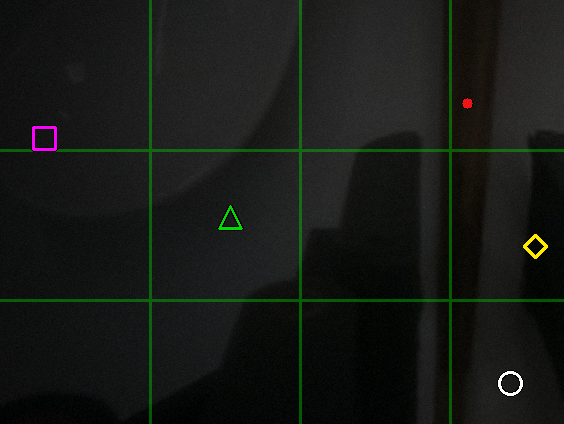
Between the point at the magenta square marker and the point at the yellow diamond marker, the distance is 7 cm.
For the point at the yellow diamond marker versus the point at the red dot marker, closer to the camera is the point at the yellow diamond marker.
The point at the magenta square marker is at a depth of 11 cm.
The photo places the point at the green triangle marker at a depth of 13 cm.
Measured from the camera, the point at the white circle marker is 11 cm away.
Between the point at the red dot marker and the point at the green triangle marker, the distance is 4 cm.
